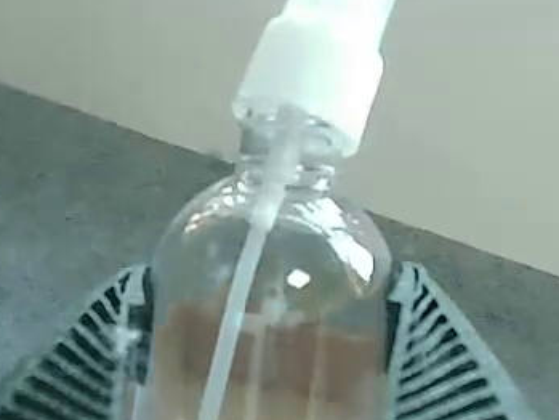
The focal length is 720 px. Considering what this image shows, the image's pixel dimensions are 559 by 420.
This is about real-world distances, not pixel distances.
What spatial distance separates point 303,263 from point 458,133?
1.212 ft

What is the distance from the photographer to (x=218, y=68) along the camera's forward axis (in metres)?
0.510

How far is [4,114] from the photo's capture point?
21.79 inches

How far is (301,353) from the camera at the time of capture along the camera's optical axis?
110 mm

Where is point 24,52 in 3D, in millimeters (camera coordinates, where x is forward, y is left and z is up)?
(579, 206, 128)

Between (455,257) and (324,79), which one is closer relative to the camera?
(324,79)

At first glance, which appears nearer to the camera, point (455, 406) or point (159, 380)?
point (455, 406)

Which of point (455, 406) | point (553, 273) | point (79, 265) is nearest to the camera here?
point (455, 406)

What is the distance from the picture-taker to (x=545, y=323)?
0.430 m

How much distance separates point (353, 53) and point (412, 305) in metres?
0.040

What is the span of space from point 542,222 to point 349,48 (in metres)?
0.384

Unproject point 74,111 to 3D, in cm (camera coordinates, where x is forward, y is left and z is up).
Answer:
(57.2, 16.3, 7.8)

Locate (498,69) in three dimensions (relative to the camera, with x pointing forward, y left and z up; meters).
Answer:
(0.428, -0.132, 0.084)

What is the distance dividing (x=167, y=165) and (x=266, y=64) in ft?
1.362

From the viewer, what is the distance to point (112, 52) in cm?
54.2

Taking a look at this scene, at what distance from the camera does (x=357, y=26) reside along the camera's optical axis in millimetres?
114

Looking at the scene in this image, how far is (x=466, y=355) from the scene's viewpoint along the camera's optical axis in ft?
0.322

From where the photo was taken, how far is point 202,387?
0.372 ft

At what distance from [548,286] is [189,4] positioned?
0.997 ft

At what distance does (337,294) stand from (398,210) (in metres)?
0.399

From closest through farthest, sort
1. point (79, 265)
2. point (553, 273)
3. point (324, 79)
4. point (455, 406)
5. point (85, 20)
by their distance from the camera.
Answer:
1. point (455, 406)
2. point (324, 79)
3. point (79, 265)
4. point (553, 273)
5. point (85, 20)

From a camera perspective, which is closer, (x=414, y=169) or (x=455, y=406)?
(x=455, y=406)

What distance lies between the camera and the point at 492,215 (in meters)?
0.474
